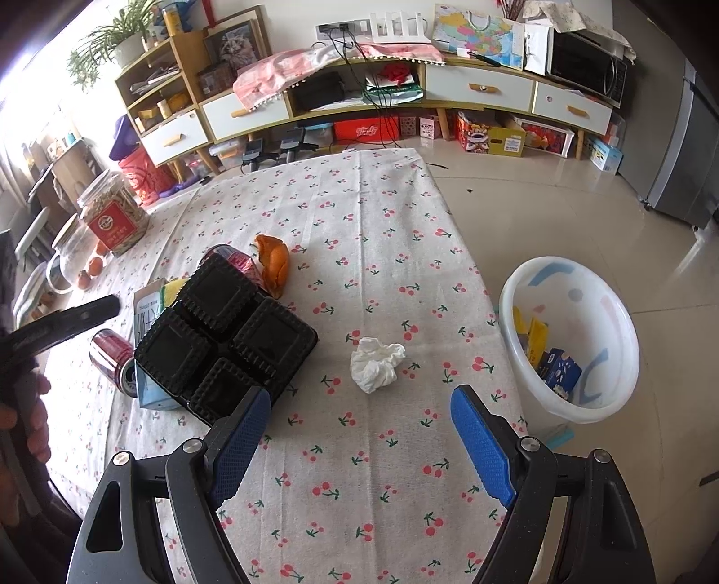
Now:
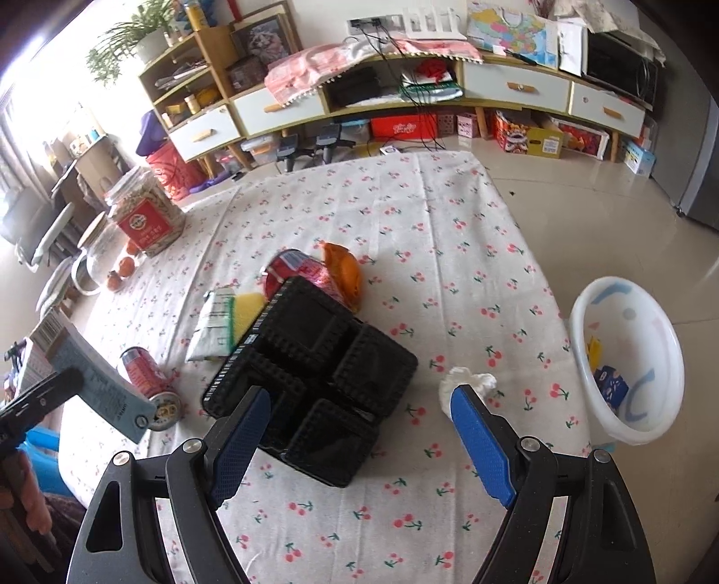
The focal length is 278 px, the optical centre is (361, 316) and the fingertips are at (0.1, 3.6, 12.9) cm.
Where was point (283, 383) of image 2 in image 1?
[192, 340]
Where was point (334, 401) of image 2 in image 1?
[232, 361]
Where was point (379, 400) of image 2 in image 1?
[274, 364]
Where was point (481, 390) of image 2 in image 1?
[391, 359]
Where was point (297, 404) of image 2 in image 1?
[202, 360]
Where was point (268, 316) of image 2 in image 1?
[186, 286]
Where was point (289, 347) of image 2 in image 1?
[199, 311]
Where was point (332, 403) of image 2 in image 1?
[230, 362]
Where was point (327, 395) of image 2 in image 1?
[227, 355]
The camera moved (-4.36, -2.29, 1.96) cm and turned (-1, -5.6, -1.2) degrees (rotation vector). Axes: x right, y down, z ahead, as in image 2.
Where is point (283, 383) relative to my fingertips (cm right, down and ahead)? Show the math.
Match in image 1: (192, 340)
Lens distortion: too large to triangulate
Depth ≈ 15.1 cm
Right of the camera ≈ -4.5 cm
Down from the camera ≈ 3.9 cm
From the fingertips = (right, down, depth) - fingertips = (-4.5, 3.9, 15.1) - (0.1, 3.6, 12.9) = (-4.6, 0.3, 2.2) cm
Is that point where the fingertips would close? no
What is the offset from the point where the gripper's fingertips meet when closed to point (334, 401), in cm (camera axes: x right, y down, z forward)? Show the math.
Match in image 1: (232, 361)
Lens distortion: too large to triangulate
Depth ≈ 16.5 cm
Right of the camera ≈ -1.7 cm
Down from the camera ≈ 5.3 cm
From the fingertips = (right, down, depth) - fingertips = (-1.7, 5.3, 16.5) - (0.1, 3.6, 12.9) = (-1.8, 1.7, 3.6) cm
Is that point where the fingertips would close? no
